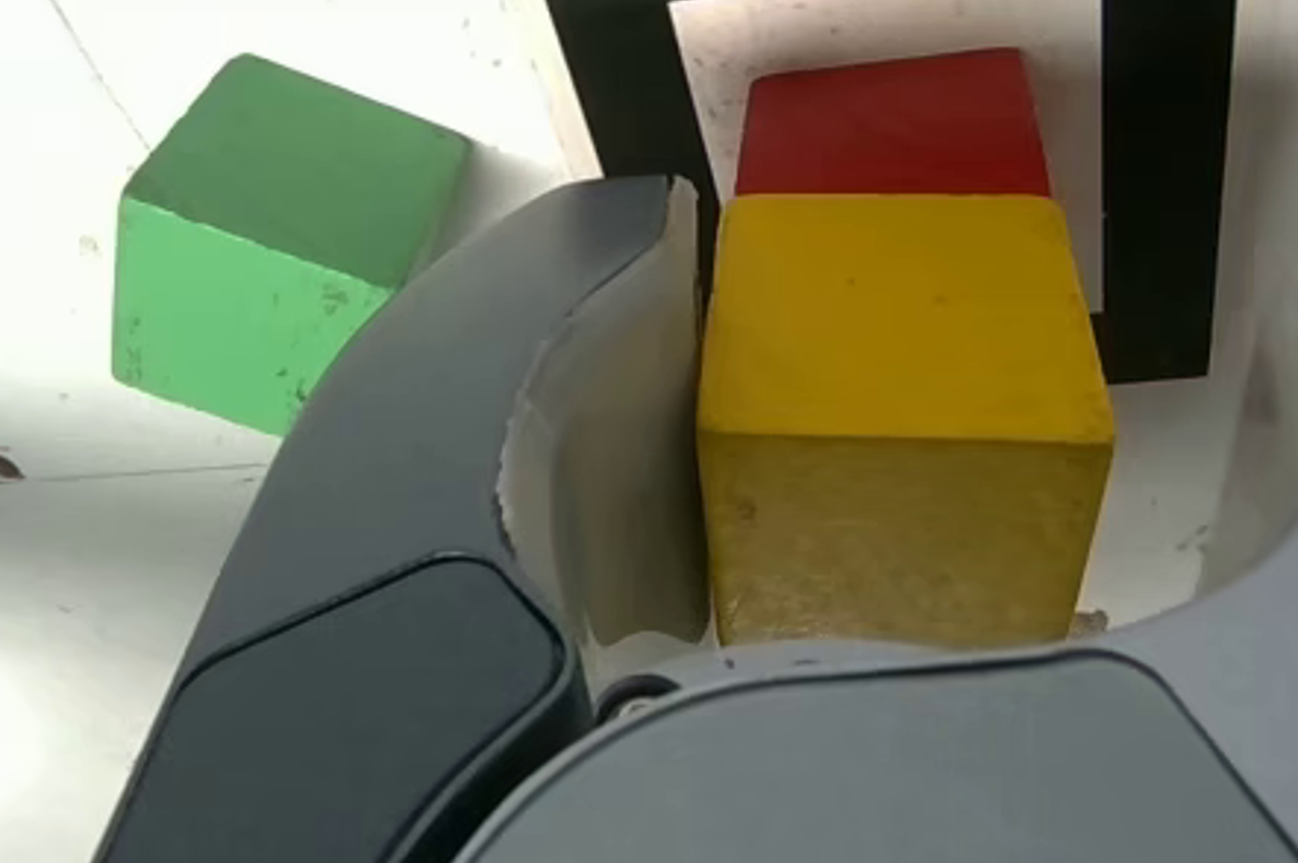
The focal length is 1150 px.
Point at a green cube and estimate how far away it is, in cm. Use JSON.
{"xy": [289, 204], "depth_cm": 16.4}
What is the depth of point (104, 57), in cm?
18.8
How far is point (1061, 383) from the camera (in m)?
0.113
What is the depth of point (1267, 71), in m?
0.167
